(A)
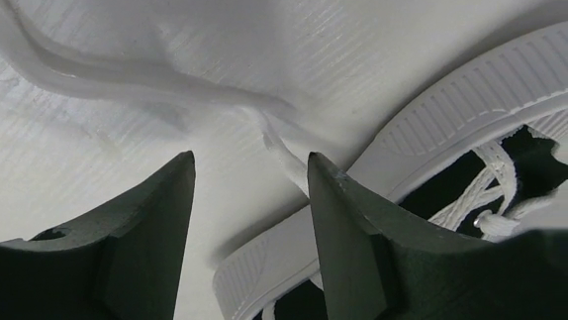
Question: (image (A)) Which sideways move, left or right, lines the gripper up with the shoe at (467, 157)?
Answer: Right.

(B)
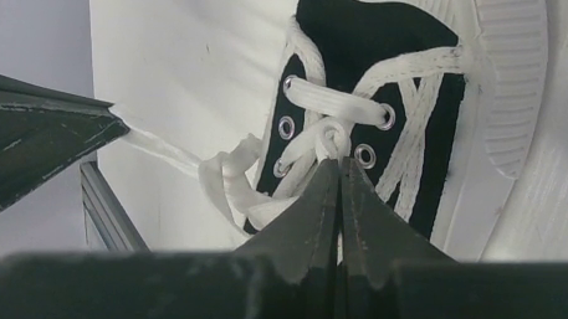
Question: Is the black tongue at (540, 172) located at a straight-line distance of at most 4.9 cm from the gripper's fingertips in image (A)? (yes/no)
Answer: No.

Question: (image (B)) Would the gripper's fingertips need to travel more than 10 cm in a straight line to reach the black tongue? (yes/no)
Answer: No.

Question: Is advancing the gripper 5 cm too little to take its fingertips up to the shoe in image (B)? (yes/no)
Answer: No.

